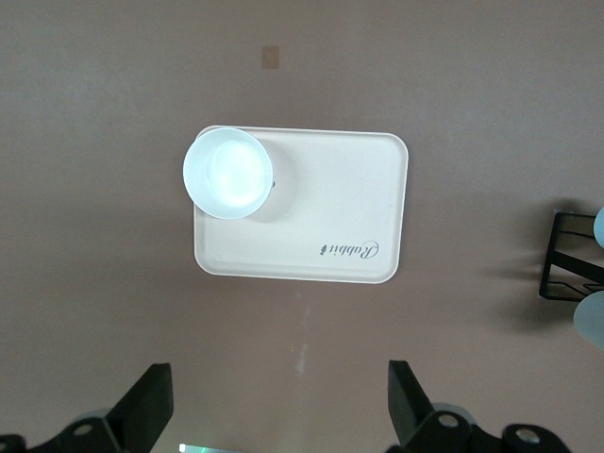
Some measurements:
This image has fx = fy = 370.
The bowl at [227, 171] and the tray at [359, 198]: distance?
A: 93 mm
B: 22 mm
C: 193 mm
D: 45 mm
C
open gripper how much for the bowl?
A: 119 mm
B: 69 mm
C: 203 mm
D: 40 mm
A
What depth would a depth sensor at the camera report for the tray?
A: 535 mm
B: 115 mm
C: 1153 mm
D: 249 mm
A
